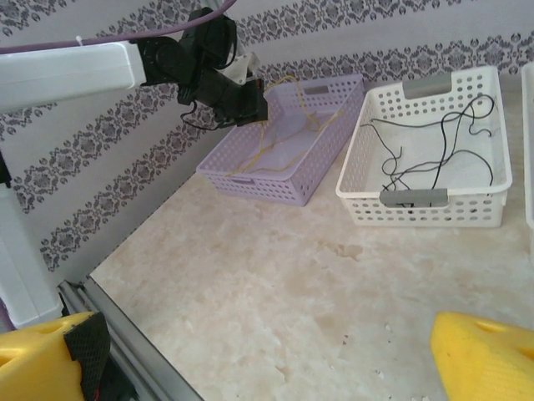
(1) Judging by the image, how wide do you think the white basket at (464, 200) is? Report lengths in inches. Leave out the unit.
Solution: 8.3
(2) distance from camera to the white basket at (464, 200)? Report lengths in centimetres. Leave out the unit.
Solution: 39.6
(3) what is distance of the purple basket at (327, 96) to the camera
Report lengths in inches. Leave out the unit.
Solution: 30.7
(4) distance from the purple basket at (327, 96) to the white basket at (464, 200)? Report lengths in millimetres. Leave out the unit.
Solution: 469
